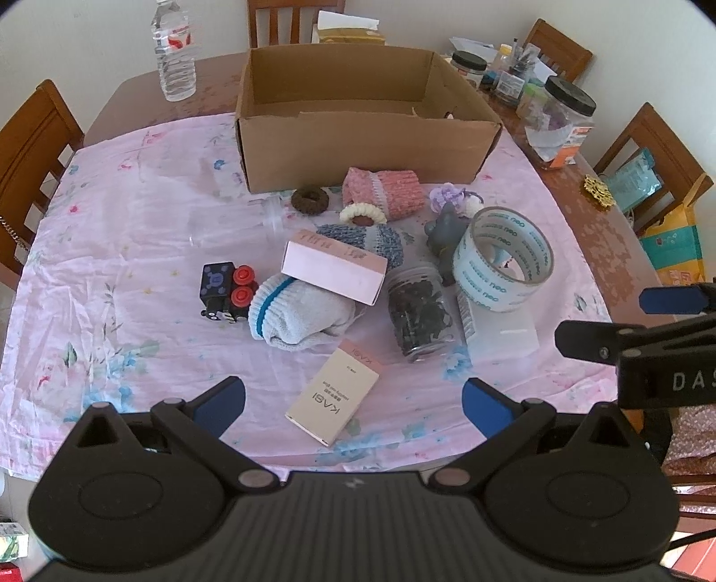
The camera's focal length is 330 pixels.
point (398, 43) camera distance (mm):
1125
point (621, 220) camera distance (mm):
443
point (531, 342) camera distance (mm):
274
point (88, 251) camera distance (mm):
299
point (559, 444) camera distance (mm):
77
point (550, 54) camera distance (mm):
961
